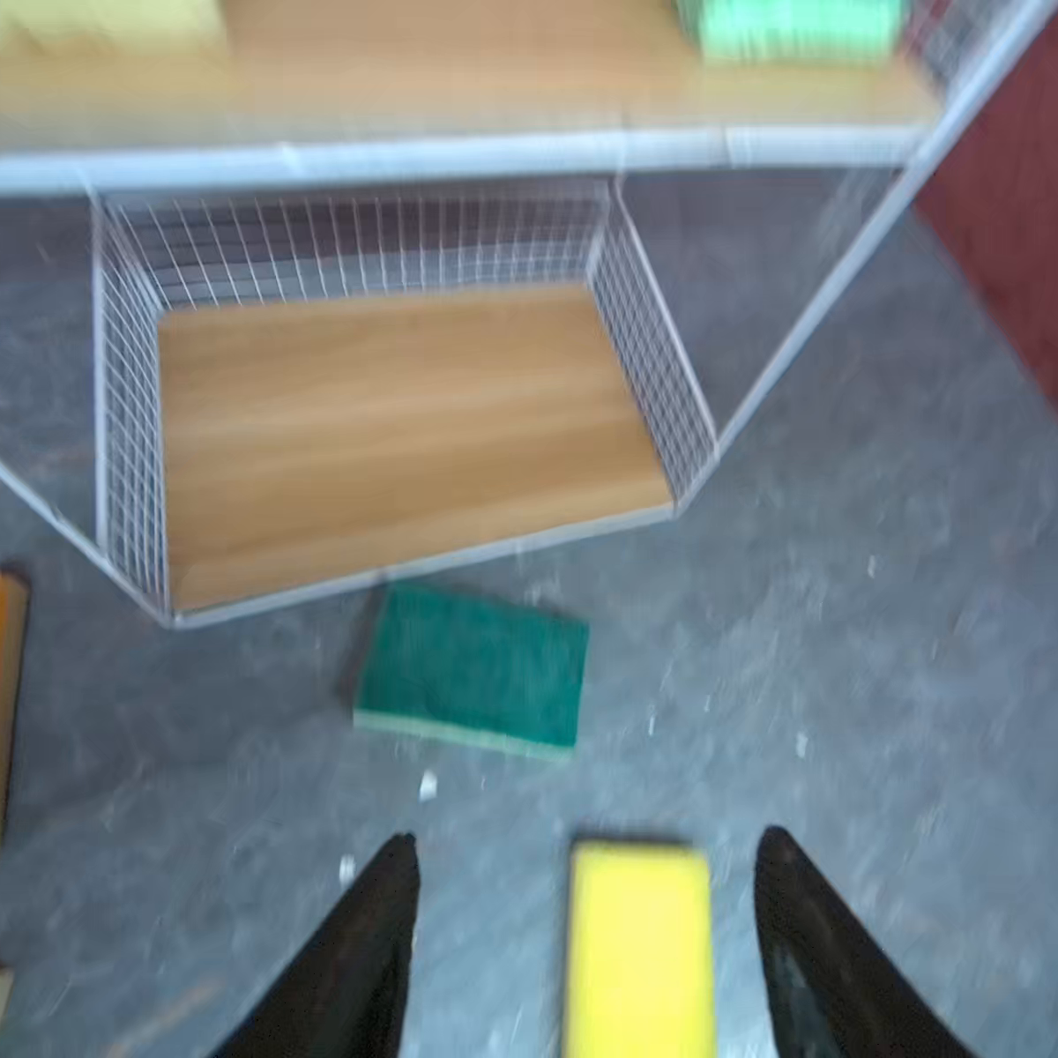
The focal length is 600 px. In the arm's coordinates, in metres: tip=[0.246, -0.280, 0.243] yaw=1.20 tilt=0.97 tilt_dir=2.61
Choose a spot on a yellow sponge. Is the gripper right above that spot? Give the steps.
Yellow sponge: at (640, 944)
Spot straight below the gripper: (474, 867)
Gap right in the picture ~ 0.078 m
Gap up in the picture ~ -0.031 m
Picture right, in the arm's axes = (cos(yaw), sin(yaw)) = (cos(1.20), sin(1.20)) = (0.362, 0.932)
Picture up, in the arm's axes = (-sin(yaw), cos(yaw)) = (-0.932, 0.362)
Move = gap right * picture right + gap up * picture up = 0.078 * (0.362, 0.932) + (-0.031) * (-0.932, 0.362) = (0.057, 0.061) m
Target = tip + move = (0.246, -0.280) + (0.057, 0.061) = (0.303, -0.219) m
Distance to move = sqrt(0.057**2 + 0.061**2) = 0.083 m
Lined up (within 0.02 m)? 0.083 >= 0.02, so no
